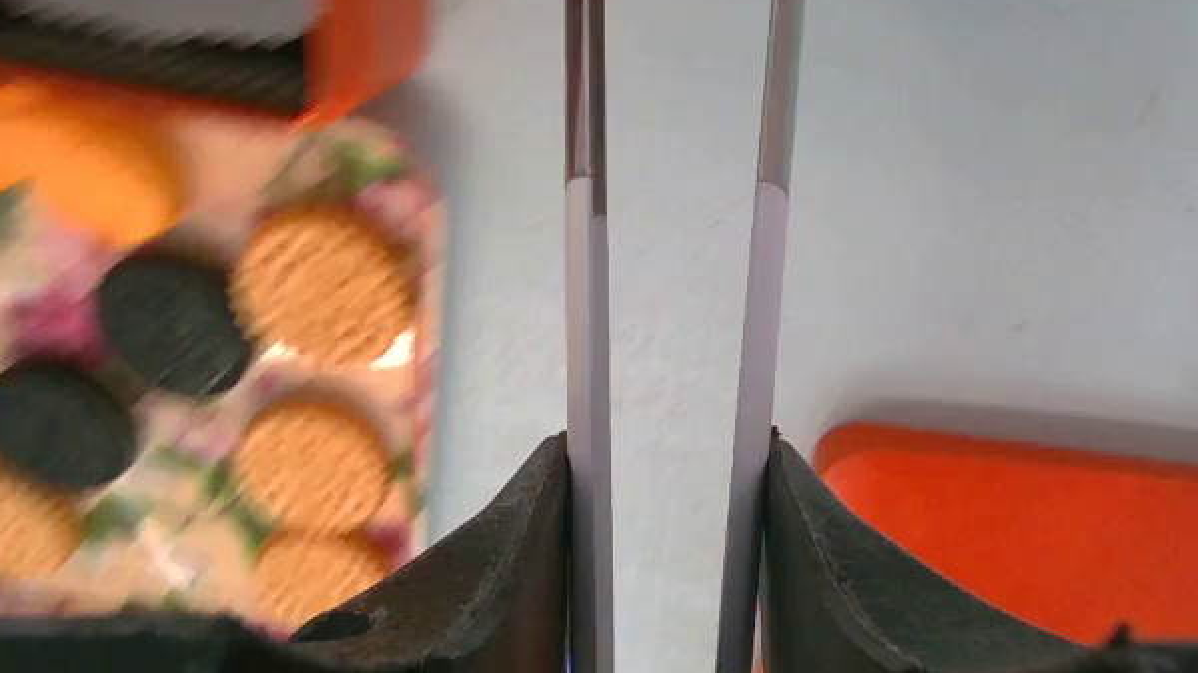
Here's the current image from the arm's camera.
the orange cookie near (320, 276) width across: 4.8 cm
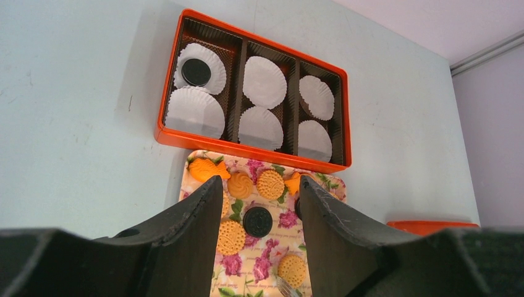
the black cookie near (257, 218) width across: 4.6 cm
